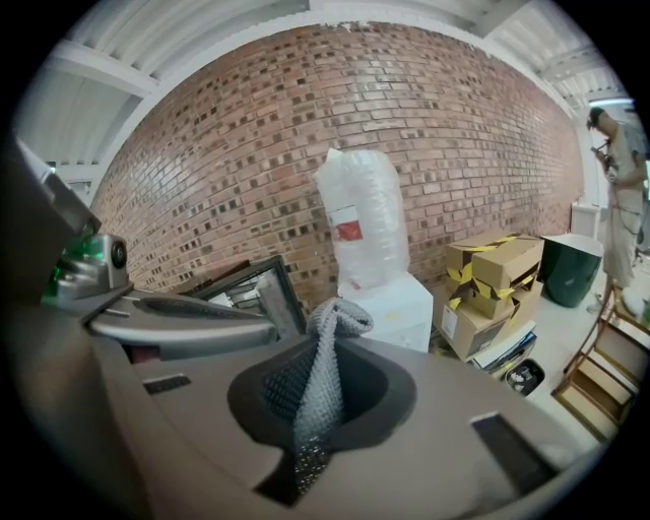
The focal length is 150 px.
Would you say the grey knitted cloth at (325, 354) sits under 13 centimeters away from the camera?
Yes.

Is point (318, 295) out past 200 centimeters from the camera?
No.

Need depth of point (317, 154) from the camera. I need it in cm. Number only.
67.7

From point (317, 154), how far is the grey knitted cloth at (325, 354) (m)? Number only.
0.828

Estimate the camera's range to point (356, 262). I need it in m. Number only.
0.494

